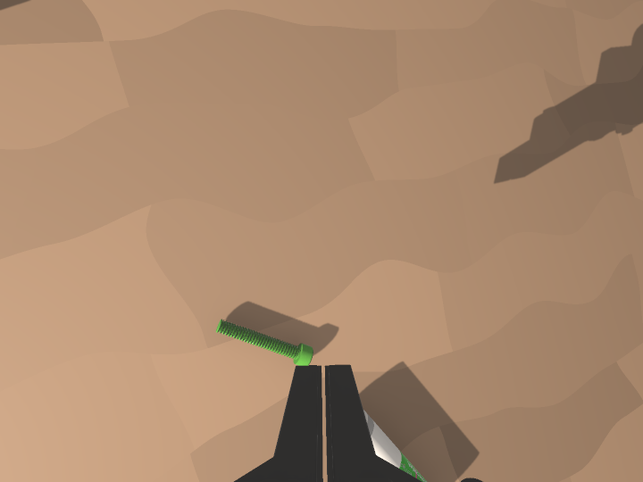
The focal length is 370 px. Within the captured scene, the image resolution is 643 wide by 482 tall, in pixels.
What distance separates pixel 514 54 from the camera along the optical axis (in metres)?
0.229

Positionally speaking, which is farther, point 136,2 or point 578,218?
point 578,218

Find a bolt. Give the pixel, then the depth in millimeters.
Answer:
(267, 342), 157 millimeters

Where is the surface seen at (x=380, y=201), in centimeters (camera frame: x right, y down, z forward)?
(3.0, -2.0, 18.9)

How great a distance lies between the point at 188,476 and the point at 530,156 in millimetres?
244

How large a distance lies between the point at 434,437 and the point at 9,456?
0.177 m

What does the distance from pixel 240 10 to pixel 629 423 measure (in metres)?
0.323

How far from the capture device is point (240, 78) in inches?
6.76

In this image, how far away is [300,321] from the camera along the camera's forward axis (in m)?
0.169

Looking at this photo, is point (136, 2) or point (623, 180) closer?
point (136, 2)

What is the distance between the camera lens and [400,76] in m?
0.200

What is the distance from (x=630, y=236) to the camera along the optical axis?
9.72 inches

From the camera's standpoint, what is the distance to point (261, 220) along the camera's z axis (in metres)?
0.168

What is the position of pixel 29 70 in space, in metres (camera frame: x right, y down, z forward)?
(-0.114, -0.066, 0.145)

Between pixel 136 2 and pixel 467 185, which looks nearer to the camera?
pixel 136 2

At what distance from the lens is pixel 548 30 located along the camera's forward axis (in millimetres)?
241

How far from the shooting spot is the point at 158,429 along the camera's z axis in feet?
0.482

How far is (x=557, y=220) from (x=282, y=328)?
0.181 metres
